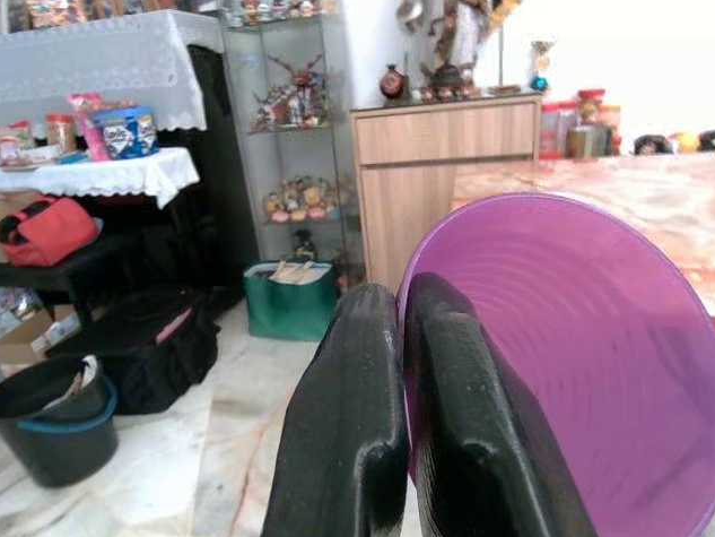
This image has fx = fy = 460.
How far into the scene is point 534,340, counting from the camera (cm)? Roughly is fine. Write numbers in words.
fourteen centimetres
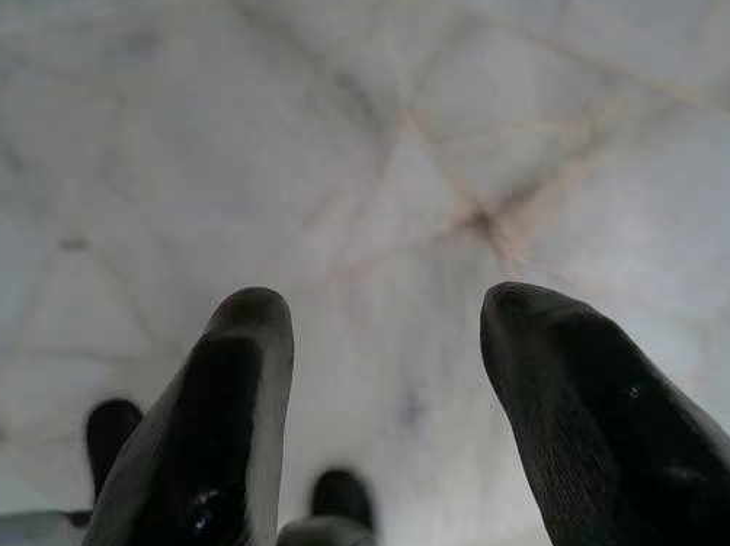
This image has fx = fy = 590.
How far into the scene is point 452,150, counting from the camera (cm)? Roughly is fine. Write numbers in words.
sixty-seven centimetres
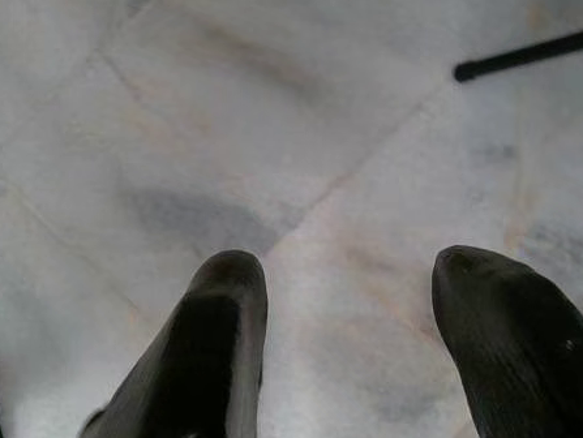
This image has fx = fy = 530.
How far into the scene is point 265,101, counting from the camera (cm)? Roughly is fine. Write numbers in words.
sixty-five centimetres
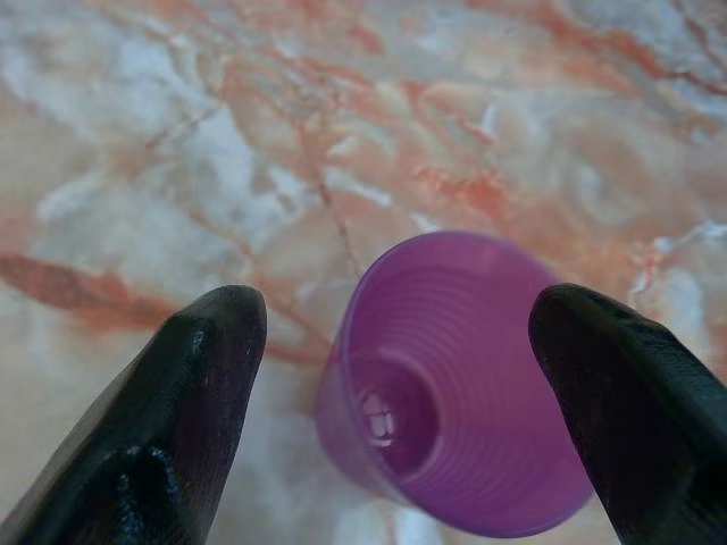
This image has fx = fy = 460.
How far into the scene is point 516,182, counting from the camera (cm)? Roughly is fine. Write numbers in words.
twenty-seven centimetres
